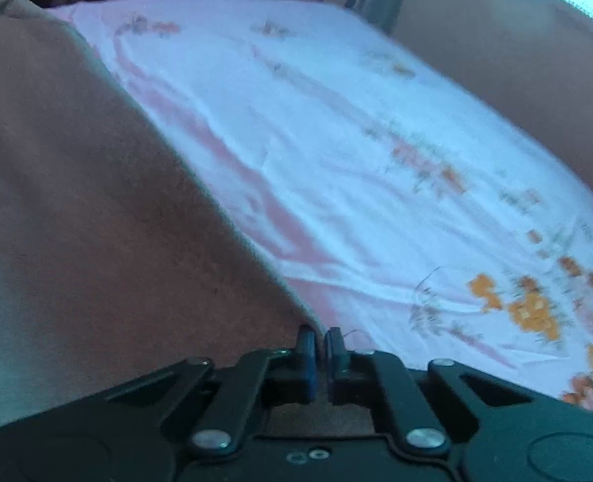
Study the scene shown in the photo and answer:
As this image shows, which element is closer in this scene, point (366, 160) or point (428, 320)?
point (428, 320)

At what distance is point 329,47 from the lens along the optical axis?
55.1 centimetres

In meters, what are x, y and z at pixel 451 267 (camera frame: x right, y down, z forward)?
(0.118, 0.020, 0.255)

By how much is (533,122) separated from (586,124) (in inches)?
8.49

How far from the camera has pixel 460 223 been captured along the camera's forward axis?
29.8 centimetres

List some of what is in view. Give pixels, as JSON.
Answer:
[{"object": "pants", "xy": [85, 211]}]

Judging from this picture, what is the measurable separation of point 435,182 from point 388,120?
112mm

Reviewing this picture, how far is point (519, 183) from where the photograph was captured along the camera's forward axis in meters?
0.410

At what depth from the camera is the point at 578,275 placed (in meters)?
0.312

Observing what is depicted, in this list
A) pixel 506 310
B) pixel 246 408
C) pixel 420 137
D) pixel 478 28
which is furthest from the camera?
pixel 478 28

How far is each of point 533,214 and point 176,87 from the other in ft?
1.400

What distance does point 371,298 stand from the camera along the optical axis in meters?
0.215

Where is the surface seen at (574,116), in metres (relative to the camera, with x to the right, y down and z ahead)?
(0.988, -0.463, 0.956)

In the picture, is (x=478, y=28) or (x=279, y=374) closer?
(x=279, y=374)

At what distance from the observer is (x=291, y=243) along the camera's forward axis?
0.228 m

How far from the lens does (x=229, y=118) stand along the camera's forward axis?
1.007 feet

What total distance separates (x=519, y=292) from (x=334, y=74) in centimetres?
36.4

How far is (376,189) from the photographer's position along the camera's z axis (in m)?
0.293
